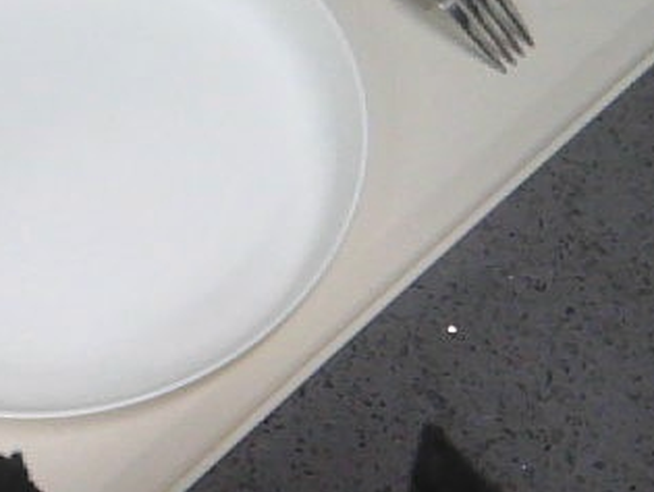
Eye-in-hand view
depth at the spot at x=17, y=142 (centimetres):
31.2
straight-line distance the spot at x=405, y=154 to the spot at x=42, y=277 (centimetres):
11.8
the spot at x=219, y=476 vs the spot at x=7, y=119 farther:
spot at x=7, y=119
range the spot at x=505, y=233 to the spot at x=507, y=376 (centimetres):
4.6
